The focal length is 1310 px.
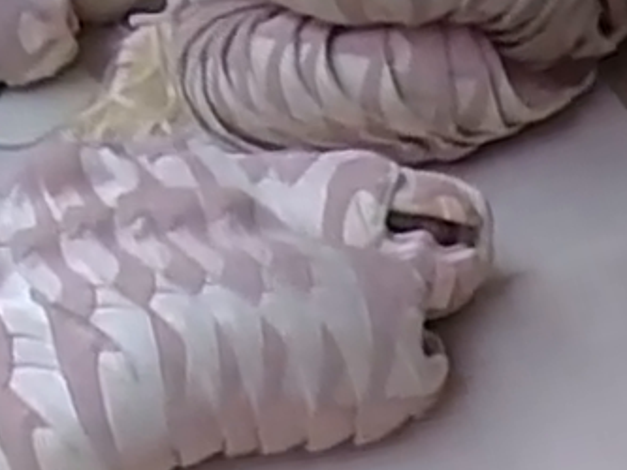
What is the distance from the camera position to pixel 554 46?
123.8cm

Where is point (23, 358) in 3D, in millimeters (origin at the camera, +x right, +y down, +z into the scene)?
(-189, 80, 898)

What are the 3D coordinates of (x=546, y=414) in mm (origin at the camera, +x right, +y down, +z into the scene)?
(163, 126, 918)

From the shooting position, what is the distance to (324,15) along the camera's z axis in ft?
3.923

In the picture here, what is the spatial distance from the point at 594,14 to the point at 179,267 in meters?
0.559

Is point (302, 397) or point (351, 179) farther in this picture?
point (351, 179)

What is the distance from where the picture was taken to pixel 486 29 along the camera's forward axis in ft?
3.871

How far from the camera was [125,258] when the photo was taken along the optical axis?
913 mm

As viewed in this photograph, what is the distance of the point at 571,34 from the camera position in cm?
123.8

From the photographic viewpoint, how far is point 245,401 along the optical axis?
0.864 meters

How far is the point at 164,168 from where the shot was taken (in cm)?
105.6

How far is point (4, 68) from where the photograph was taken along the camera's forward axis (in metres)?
1.555

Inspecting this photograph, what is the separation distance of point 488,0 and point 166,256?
42.1cm

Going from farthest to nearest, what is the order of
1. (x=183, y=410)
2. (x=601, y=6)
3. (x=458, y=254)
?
(x=601, y=6) > (x=458, y=254) > (x=183, y=410)

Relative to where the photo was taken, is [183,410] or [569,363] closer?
[183,410]

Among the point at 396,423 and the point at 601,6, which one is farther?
the point at 601,6

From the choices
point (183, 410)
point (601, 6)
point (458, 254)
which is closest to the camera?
point (183, 410)

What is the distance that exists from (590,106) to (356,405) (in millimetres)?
482

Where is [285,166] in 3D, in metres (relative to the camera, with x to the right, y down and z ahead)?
(-0.022, -0.054, 1.032)

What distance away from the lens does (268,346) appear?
0.860 meters

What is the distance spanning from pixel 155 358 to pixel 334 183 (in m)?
0.202

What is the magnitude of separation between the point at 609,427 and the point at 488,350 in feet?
0.342

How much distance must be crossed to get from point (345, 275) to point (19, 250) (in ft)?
0.797
